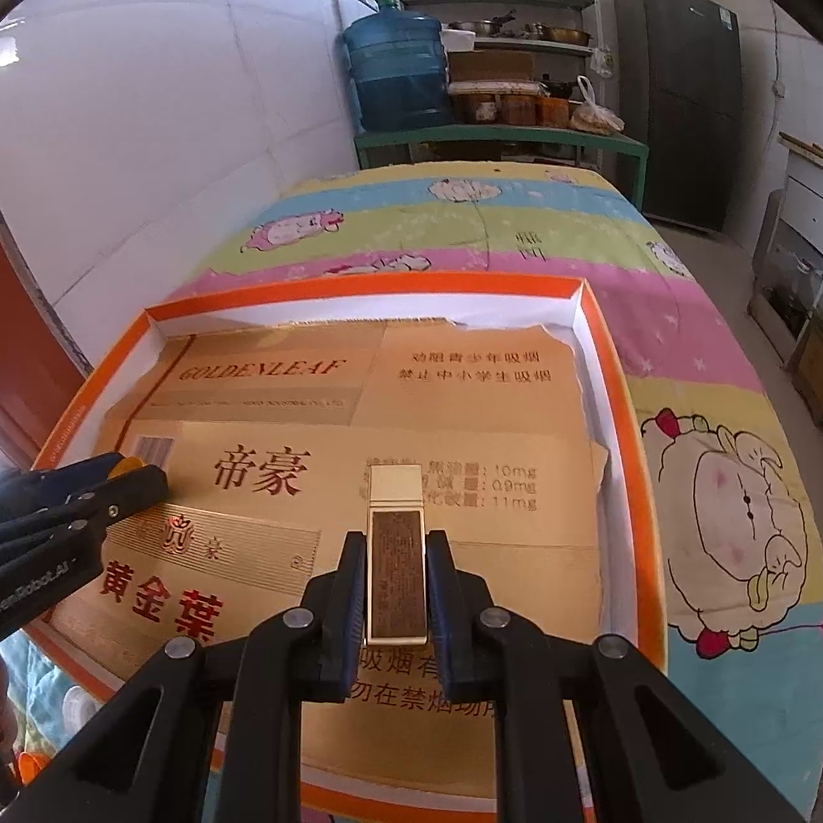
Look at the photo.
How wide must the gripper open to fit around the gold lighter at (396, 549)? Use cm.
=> 1.7 cm.
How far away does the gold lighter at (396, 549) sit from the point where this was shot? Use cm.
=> 11.4 cm.
